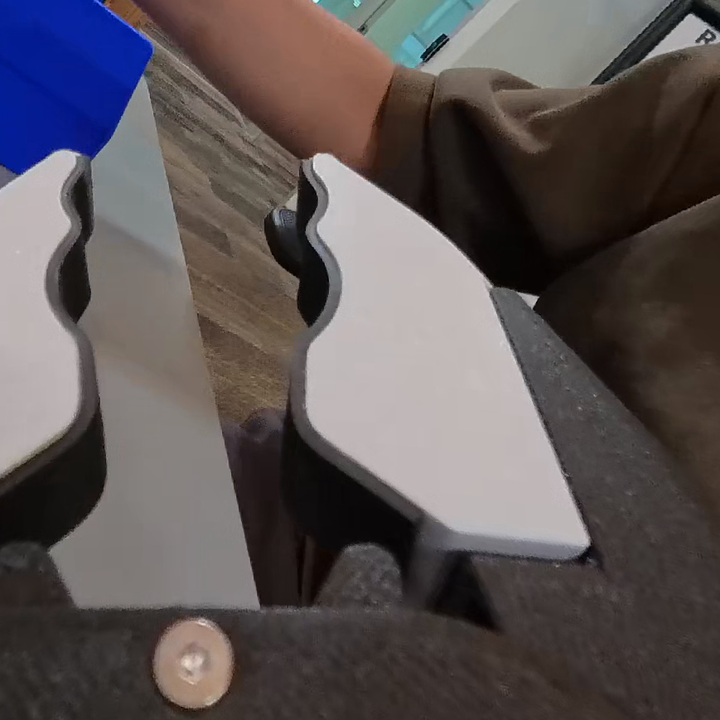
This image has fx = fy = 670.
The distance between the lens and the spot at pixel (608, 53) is 3165 millimetres.
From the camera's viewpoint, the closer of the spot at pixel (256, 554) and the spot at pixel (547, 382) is the spot at pixel (547, 382).
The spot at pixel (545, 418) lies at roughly 84 millimetres from the camera.
